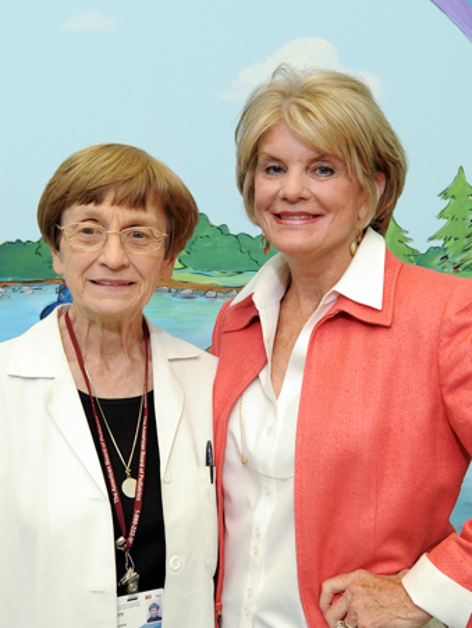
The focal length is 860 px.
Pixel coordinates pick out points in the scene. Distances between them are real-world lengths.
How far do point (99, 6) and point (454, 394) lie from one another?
5.59 ft

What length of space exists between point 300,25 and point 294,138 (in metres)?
1.13

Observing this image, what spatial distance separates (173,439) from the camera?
158 centimetres

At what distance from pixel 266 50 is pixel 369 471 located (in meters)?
1.53

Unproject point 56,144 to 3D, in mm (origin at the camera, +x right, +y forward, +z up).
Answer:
(-535, 2582, 504)

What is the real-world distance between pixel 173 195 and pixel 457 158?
4.25 ft

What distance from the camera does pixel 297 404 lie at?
1.55 meters

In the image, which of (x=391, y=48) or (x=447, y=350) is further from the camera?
(x=391, y=48)

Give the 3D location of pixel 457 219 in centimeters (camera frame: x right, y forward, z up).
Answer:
(67, 264, 29)

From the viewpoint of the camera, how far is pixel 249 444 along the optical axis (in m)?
1.58

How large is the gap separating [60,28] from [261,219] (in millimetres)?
1238

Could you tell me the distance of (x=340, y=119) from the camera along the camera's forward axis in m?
1.53

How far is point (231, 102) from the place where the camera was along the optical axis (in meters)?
2.59

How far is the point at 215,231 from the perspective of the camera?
264 centimetres

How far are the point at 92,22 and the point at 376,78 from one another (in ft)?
2.80

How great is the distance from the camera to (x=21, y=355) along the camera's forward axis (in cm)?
157

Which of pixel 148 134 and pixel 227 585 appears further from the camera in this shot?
pixel 148 134

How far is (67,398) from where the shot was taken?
5.08ft

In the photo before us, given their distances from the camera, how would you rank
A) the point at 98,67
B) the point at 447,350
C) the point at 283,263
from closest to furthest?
the point at 447,350, the point at 283,263, the point at 98,67

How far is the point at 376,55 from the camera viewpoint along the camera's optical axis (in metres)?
2.60

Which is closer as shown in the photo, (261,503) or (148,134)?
(261,503)

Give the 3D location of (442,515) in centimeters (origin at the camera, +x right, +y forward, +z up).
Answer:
(38, 155, -37)

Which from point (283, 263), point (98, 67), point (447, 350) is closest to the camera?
point (447, 350)
